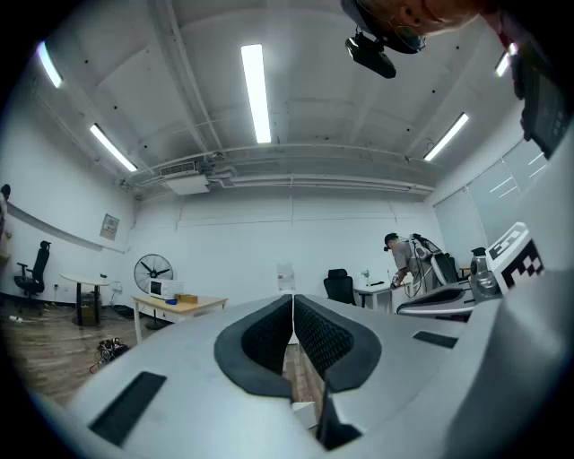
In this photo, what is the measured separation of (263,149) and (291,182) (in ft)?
3.232

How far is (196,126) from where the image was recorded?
65.45 inches

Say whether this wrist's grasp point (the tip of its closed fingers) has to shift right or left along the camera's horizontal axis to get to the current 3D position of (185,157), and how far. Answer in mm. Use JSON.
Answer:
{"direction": "left", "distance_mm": 1804}

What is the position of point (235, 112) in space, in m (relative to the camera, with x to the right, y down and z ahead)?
(-0.935, -1.948, 1.738)

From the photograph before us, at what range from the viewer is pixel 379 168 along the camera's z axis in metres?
2.965

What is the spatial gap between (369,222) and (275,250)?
6.899 ft

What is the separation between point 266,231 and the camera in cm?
255.3

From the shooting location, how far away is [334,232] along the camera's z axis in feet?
8.584

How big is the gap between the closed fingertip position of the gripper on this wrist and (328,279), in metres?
2.354

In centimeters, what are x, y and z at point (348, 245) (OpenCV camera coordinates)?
(111.7, 31.3, 254.0)

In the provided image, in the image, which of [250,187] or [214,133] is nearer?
[214,133]

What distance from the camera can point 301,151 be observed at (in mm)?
2565

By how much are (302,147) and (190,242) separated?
305.9cm

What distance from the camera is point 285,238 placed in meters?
2.529

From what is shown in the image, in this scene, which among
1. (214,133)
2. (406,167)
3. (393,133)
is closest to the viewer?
(214,133)

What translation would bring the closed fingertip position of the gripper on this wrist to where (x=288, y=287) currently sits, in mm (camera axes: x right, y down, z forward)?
(-61, 872, 1943)

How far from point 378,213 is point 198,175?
389.4cm

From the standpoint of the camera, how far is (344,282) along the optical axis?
2.170 m

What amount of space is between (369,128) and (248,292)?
159.53 inches

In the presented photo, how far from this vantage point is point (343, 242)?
2.553 metres

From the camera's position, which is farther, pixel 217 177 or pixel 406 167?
pixel 406 167

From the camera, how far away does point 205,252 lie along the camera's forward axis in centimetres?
234.5

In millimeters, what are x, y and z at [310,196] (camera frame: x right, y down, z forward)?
(416, -712, 2883)

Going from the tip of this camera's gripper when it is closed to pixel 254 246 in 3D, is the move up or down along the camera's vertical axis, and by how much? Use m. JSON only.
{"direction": "down", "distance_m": 0.258}

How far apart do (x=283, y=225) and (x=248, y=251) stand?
2.710ft

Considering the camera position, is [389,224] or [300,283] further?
[389,224]

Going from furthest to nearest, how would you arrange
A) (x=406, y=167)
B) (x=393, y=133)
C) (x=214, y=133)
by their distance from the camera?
(x=406, y=167), (x=393, y=133), (x=214, y=133)
